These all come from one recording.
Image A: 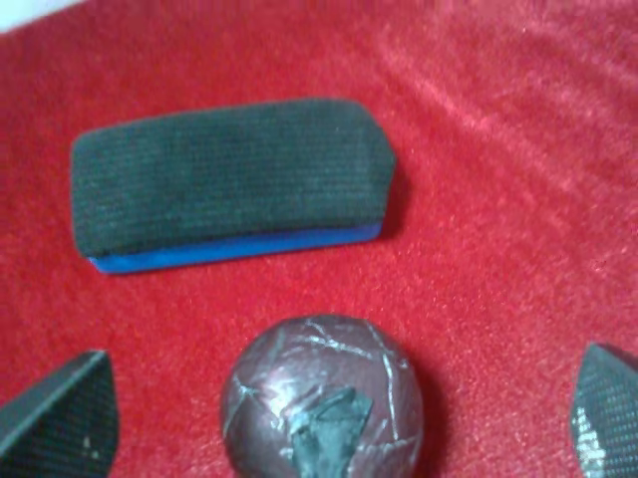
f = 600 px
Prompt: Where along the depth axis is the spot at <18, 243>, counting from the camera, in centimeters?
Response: Roughly 24.0cm

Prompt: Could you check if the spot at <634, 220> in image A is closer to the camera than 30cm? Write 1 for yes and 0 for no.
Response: 1

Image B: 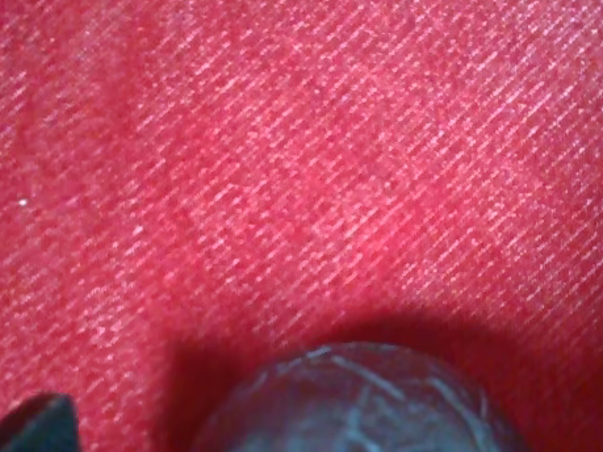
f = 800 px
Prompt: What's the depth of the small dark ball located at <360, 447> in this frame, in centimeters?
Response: Roughly 9.5cm

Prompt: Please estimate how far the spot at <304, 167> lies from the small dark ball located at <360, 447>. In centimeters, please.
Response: Roughly 5.2cm

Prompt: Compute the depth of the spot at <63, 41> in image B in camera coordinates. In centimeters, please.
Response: Roughly 13.3cm

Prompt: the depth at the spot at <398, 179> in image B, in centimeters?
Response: Roughly 13.1cm

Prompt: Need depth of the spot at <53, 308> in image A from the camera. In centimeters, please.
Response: Roughly 22.5cm

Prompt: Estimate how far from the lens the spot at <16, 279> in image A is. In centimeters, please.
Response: Roughly 23.2cm

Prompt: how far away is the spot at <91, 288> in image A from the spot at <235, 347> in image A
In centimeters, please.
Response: Roughly 6.1cm

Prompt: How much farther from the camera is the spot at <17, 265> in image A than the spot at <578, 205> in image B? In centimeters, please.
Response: 10.4cm

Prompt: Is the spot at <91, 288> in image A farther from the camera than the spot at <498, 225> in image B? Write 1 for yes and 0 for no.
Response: 1

